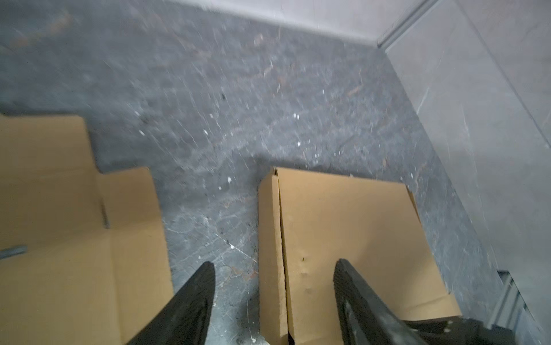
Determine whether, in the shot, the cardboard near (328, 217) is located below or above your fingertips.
above
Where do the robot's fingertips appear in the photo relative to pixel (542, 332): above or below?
above
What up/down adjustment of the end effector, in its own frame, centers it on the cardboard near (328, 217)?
down: 7.8 centimetres
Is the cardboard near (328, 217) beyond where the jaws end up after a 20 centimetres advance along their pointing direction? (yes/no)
no
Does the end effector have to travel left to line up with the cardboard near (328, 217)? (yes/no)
no
